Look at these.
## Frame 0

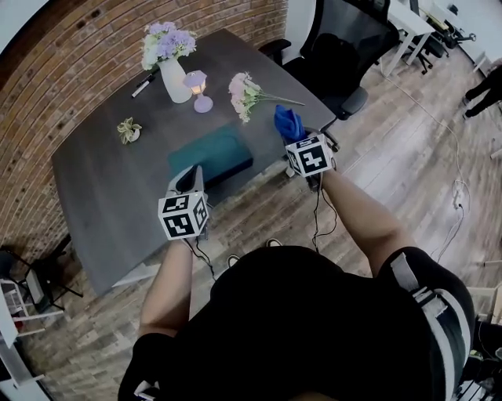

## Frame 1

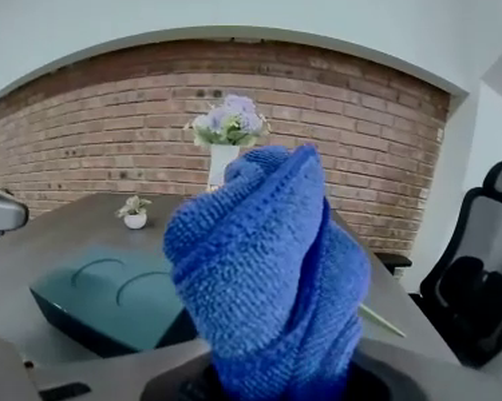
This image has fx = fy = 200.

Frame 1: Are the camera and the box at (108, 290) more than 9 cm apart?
yes
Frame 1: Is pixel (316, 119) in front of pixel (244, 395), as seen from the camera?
no
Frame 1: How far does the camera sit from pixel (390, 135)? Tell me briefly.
Approximately 76.0 cm.
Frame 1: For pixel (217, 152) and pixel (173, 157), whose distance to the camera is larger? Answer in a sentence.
It would be pixel (173, 157).
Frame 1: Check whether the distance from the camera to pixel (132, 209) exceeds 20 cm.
yes
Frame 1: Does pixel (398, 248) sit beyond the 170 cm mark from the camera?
no
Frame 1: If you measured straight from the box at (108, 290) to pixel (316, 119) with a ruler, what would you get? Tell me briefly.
Estimated: 85.2 cm.
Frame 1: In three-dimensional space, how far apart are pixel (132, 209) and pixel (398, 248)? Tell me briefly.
Best guess: 116.5 cm.
